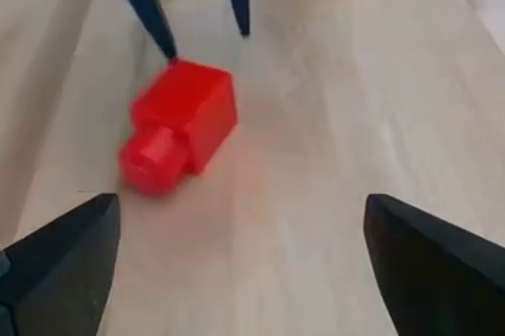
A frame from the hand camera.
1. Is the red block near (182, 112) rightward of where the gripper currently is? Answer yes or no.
no
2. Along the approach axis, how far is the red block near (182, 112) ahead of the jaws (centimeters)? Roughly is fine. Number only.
9
